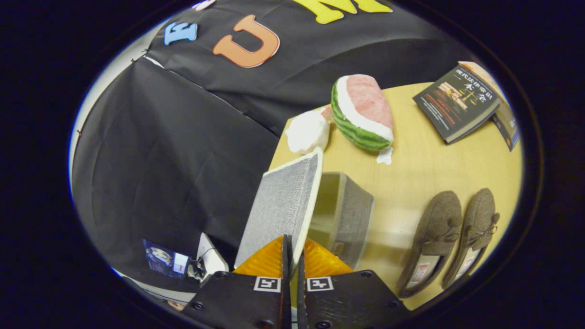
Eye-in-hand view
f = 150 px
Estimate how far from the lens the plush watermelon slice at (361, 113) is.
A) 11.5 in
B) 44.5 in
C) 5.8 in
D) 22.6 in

A

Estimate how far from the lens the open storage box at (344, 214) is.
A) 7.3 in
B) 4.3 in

A

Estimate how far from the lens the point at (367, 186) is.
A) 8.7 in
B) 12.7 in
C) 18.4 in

B

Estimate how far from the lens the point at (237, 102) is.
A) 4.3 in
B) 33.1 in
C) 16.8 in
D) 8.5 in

B

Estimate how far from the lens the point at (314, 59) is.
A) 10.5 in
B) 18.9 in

B

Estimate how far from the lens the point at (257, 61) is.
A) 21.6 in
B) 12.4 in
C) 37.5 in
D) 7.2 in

A

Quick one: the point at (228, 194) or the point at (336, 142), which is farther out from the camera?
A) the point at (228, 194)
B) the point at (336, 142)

A

